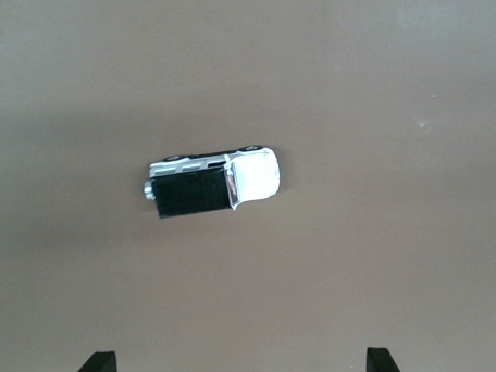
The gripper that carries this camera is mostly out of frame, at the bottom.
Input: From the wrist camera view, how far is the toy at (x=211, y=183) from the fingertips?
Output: Approximately 24.7 cm.
